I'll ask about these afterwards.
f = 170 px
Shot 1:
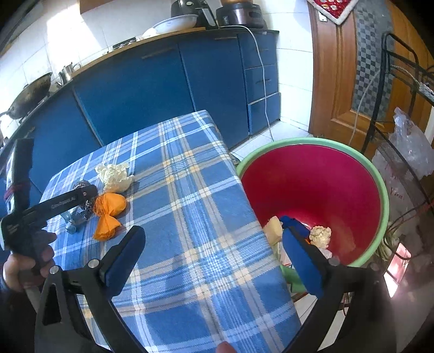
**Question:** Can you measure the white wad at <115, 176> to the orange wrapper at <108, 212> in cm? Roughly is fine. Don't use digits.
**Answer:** five centimetres

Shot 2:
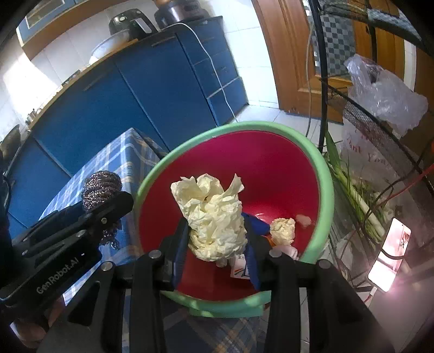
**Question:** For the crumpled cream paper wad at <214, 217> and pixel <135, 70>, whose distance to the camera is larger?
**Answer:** pixel <135, 70>

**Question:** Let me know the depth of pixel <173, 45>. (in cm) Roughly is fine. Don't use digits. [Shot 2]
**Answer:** sixty-five centimetres

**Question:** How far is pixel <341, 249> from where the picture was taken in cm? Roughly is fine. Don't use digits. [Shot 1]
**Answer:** twenty-seven centimetres

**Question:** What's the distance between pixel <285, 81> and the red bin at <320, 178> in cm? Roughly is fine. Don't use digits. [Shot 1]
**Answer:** one hundred nine centimetres

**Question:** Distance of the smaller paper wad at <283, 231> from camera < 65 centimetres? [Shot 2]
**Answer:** yes

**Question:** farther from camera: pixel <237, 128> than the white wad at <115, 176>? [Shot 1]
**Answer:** yes

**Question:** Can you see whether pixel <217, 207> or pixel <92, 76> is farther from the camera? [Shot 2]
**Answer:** pixel <92, 76>

